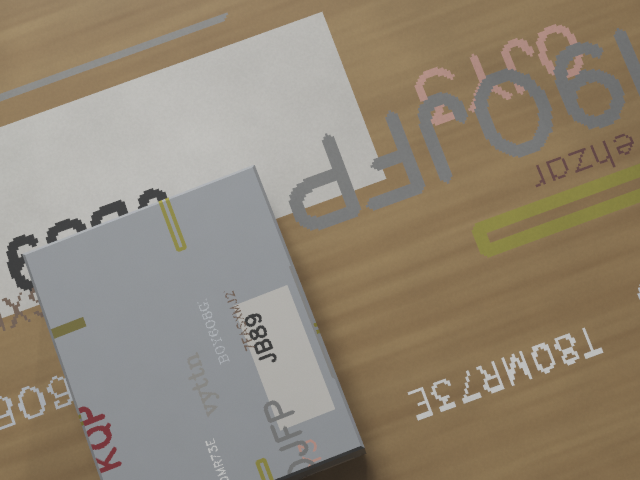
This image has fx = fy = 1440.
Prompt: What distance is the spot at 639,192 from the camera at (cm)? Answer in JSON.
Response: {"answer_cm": 41.5}

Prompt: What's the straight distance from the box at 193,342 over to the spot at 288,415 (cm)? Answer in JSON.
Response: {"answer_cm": 3.2}

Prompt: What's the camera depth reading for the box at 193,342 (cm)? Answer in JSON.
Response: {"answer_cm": 38.3}

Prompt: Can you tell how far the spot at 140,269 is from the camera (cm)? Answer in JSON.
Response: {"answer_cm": 38.8}

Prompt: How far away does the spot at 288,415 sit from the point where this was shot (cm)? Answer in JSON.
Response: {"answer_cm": 37.8}

